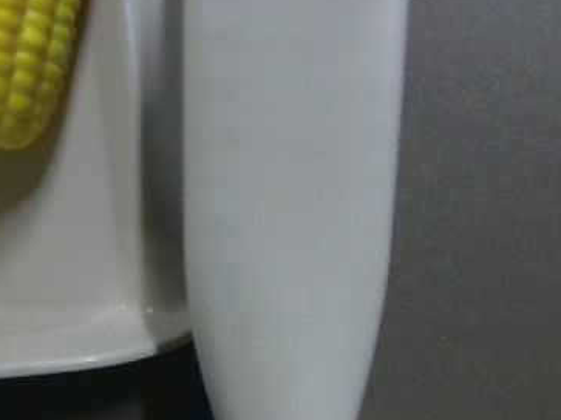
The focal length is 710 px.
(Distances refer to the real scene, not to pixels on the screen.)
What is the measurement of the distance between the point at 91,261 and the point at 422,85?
101 mm

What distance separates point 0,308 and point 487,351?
132 millimetres

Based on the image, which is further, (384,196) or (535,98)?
(535,98)

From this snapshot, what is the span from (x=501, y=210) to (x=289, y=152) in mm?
97

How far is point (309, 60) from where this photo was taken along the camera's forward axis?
11.5 centimetres

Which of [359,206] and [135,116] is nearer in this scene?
[359,206]

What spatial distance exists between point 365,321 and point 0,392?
0.128m

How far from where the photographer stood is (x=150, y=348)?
0.580ft

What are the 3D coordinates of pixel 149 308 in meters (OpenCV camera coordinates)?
(-0.035, 0.026, 0.188)

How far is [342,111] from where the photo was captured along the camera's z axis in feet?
0.384

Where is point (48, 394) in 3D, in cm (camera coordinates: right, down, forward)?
(-6.6, 5.3, 19.8)

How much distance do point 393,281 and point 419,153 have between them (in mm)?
35

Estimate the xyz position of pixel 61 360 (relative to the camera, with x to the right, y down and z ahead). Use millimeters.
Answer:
(-54, 37, 170)

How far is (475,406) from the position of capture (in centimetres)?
19.4

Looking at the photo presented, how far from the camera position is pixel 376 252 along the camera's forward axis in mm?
120

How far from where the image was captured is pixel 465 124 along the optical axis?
19.5cm

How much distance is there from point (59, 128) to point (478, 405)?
13.5 centimetres

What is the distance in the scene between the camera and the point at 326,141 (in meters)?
0.117

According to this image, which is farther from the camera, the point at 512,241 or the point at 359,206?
the point at 512,241

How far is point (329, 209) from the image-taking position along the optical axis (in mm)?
118

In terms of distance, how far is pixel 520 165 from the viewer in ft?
0.636
